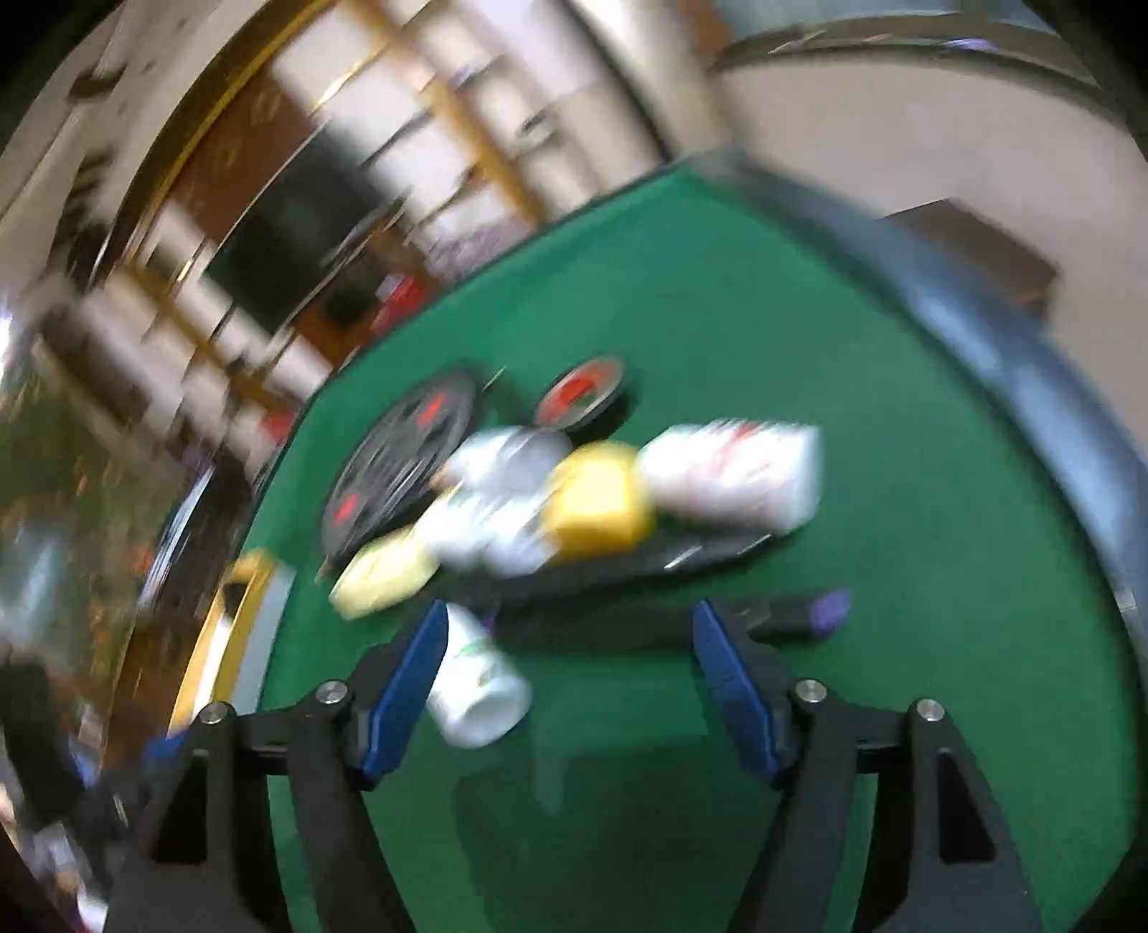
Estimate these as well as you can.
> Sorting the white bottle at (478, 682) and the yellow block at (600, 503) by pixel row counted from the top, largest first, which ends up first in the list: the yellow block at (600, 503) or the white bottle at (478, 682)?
the white bottle
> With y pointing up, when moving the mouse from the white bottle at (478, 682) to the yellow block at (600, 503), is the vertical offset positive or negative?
positive
